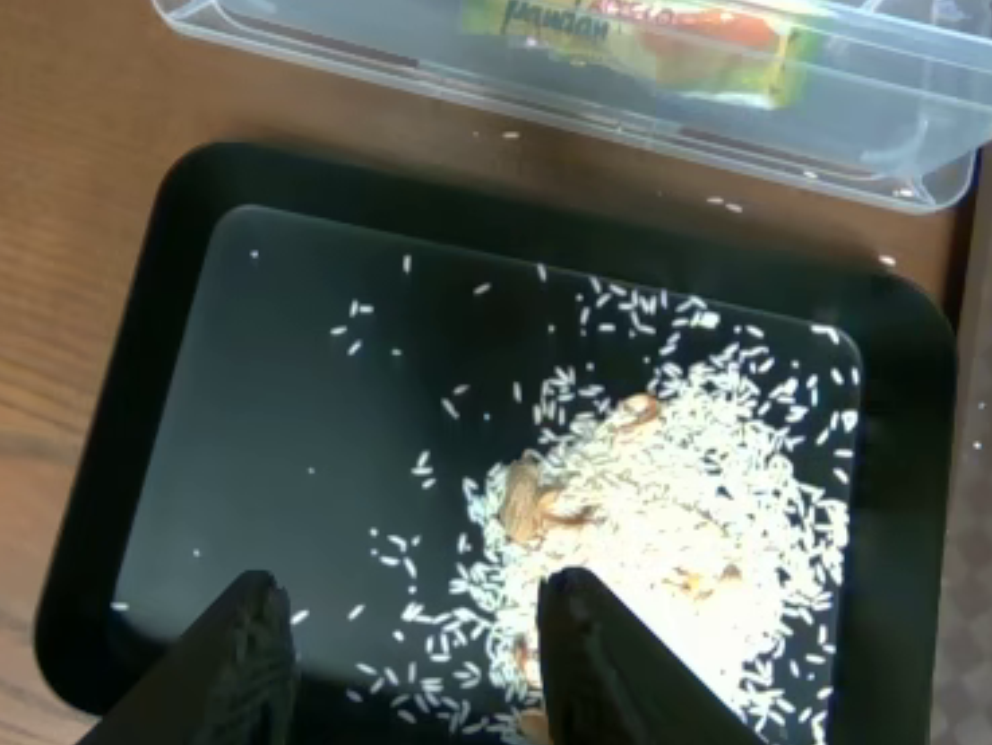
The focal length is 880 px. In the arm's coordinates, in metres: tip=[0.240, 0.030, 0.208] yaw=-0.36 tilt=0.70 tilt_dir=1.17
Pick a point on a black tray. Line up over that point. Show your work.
Black tray: pixel (286, 426)
Where the gripper would land: (380, 552)
Offset right in the picture ≈ -0.035 m
Offset up in the picture ≈ 0.044 m
Picture right, in the arm's axes = (cos(yaw), sin(yaw)) = (cos(-0.36), sin(-0.36)) = (0.936, -0.352)
Picture up, in the arm's axes = (-sin(yaw), cos(yaw)) = (0.352, 0.936)
Move = offset right × picture right + offset up × picture up = -0.035 × (0.936, -0.352) + 0.044 × (0.352, 0.936) = (-0.017, 0.054) m
Goal = tip + move = (0.240, 0.030) + (-0.017, 0.054) = (0.223, 0.084) m
Length of the move = √((-0.017)² + 0.054²) = 0.057 m
Already lined up (within 0.02 m)? 0.057 ≥ 0.02, so no
